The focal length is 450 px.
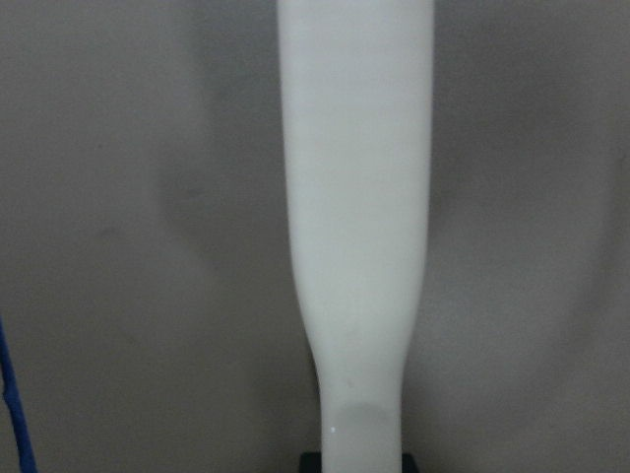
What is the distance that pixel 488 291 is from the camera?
0.723ft

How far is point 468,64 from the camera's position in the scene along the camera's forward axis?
198 mm

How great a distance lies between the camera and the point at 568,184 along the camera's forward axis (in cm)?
20.7

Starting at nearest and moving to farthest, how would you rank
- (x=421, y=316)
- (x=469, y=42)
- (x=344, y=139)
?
(x=344, y=139) → (x=469, y=42) → (x=421, y=316)

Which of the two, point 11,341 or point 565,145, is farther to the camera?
point 11,341

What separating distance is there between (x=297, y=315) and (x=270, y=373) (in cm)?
3.6

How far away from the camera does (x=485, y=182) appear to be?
20.9 centimetres

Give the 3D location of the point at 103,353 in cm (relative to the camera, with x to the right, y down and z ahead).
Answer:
(-11.2, 6.2, 24.0)

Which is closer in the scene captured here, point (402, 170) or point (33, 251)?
point (402, 170)

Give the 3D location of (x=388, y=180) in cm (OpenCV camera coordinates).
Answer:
(1.8, -1.3, 11.1)

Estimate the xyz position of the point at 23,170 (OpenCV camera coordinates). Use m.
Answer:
(-0.142, -0.031, 0.220)

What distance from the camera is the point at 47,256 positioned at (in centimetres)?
22.9

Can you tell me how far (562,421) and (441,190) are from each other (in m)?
0.14

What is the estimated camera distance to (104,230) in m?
0.22

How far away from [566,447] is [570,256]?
104mm

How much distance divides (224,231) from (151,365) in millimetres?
84

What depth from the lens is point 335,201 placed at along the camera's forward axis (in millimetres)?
112

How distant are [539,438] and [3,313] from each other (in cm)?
28.8

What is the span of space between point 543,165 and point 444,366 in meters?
0.11

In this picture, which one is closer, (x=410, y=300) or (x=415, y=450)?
(x=410, y=300)

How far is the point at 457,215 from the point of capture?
213 mm

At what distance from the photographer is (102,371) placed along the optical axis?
24.2cm

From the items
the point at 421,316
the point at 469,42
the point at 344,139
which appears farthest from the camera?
the point at 421,316
